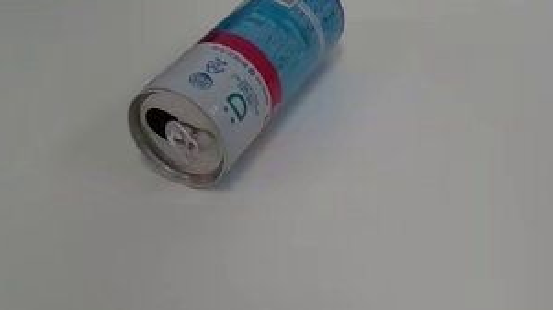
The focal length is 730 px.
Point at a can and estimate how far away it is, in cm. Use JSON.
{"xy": [210, 107], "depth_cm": 31.0}
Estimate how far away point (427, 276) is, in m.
0.290
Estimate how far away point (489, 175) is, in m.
0.336
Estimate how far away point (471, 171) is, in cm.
33.7
